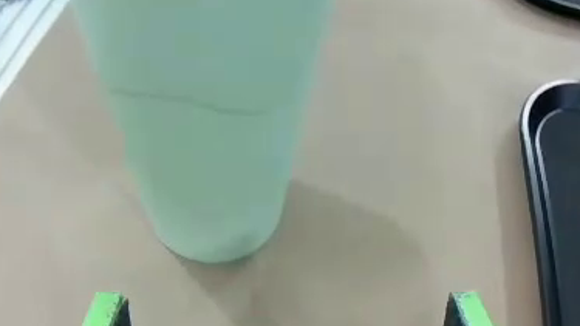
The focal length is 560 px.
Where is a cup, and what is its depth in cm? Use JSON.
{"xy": [203, 56], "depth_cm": 14.4}
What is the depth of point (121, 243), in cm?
26.2
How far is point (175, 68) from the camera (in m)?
0.15
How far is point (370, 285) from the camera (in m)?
0.26
